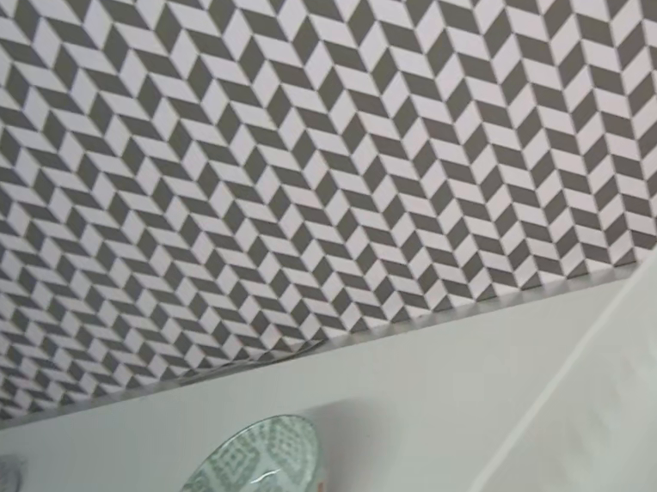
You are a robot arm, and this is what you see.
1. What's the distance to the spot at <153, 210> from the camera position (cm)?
63.2 centimeters
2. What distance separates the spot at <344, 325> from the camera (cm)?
65.4 centimeters
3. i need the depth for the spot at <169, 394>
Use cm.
70.9 centimeters
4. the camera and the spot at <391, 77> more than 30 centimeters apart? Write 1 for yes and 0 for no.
1
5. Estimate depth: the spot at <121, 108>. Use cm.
57.1 centimeters
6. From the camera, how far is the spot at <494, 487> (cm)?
32.6 centimeters
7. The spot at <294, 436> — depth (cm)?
48.0 centimeters
